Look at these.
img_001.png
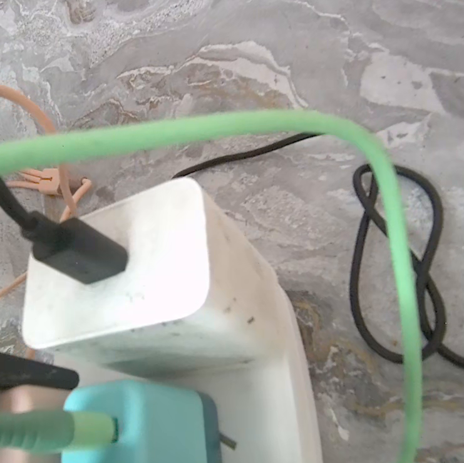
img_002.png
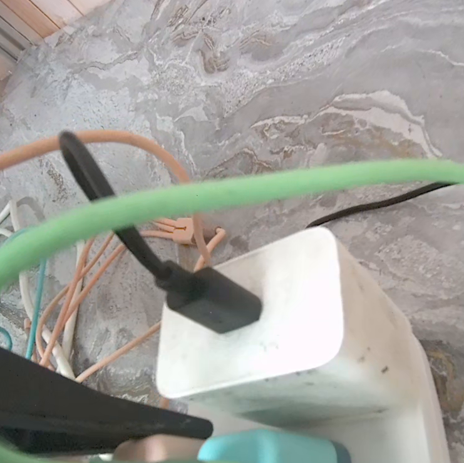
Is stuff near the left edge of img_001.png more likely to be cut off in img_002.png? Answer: no
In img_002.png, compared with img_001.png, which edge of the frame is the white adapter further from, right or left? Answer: left
